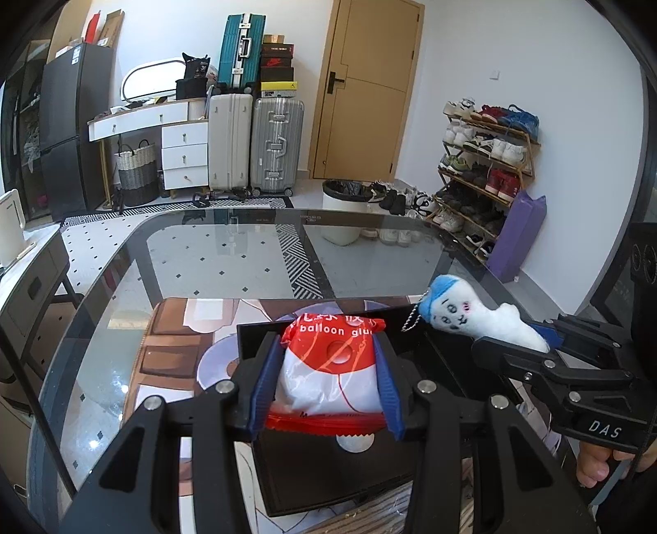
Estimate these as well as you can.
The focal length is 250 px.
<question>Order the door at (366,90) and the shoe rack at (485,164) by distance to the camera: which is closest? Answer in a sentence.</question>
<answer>The shoe rack is nearer the lens.</answer>
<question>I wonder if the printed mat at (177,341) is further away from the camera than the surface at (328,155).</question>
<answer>No.</answer>
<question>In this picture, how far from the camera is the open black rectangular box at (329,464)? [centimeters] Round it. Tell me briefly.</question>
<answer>Close to 15 cm.</answer>
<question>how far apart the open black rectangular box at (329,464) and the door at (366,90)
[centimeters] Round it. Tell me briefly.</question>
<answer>Close to 252 cm.</answer>
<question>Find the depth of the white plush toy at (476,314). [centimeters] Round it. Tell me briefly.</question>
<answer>About 13 cm from the camera.</answer>
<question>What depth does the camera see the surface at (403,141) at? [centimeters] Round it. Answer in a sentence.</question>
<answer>Its depth is about 226 cm.</answer>
